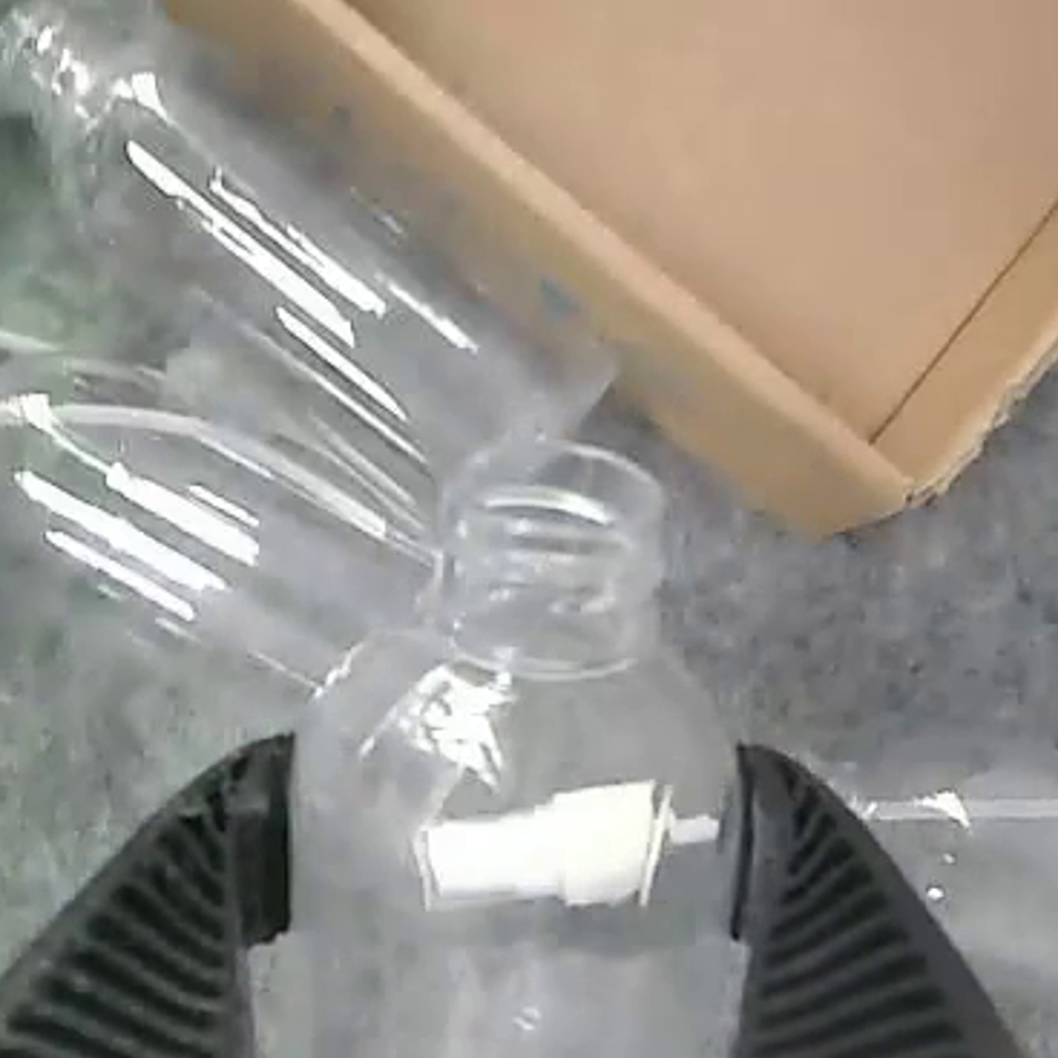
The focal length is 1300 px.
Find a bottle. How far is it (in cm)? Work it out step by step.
Location: (518, 823)
Edges: (294, 851), (734, 865)
Span in pixels = √((734 − 294)² + (865 − 851)²) = 440 px
Actual span ≈ 4.3 cm
Distance from the camera = focal length × actual span ÷ span in pixels = 1300 × 4.3 ÷ 440 = 12.7 cm
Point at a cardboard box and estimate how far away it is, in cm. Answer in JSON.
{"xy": [838, 145], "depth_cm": 24.8}
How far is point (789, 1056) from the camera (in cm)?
9.2
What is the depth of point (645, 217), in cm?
24.5
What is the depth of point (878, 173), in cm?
24.8
